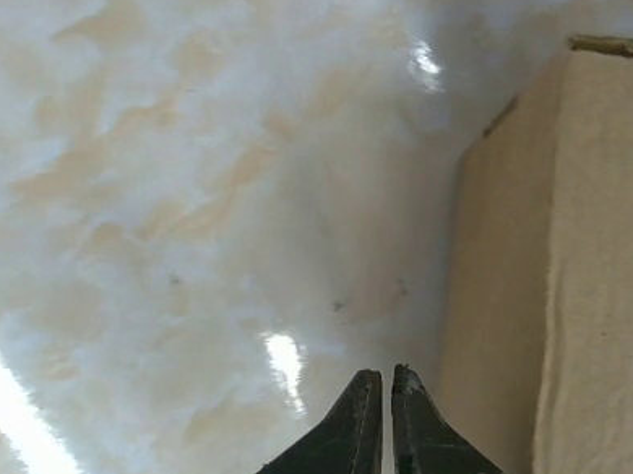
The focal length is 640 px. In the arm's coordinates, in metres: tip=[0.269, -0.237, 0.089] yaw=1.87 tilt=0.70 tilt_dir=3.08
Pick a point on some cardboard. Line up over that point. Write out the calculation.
Cardboard: pixel (617, 331)
Going straight down, the gripper lands at: (328, 314)
Gap right in the image ≈ 0.039 m
Gap up in the image ≈ 0.018 m (measured parallel to the ground, though from here the point appears below the landing spot)
Image right, in the arm's axes = (cos(yaw), sin(yaw)) = (cos(1.87), sin(1.87)) = (-0.295, 0.956)
Image up, in the arm's axes = (-sin(yaw), cos(yaw)) = (-0.956, -0.295)
Move = gap right * image right + gap up * image up = 0.039 * (-0.295, 0.956) + 0.018 * (-0.956, -0.295) = (-0.029, 0.032) m
Target = tip + move = (0.269, -0.237) + (-0.029, 0.032) = (0.240, -0.205) m
Length of the move = sqrt((-0.029)^2 + 0.032^2) = 0.043 m
Lined up to begin with (within 0.02 m)? 0.043 >= 0.02, so no
